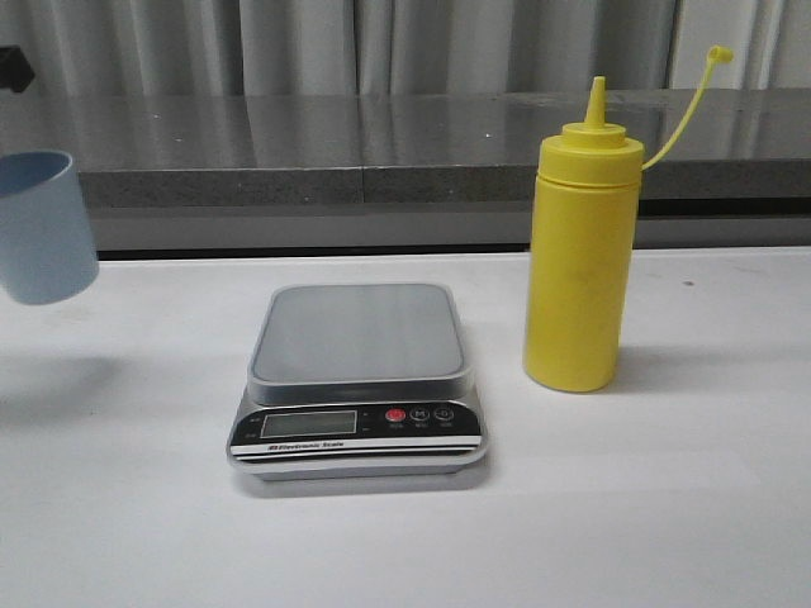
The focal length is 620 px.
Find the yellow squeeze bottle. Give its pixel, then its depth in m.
(583, 238), 0.381 m
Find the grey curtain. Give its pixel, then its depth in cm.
(270, 47), 117.9 cm
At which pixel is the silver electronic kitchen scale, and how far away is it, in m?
(360, 399), 0.378 m
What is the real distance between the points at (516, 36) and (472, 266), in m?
0.735
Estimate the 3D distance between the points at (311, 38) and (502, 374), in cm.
96.2
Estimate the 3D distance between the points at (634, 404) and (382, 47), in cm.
95.4
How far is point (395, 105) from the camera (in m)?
1.212
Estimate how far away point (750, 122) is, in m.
1.210
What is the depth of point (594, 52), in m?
1.199
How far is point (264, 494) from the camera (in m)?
0.338
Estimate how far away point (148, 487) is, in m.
0.344
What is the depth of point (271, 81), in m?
1.203
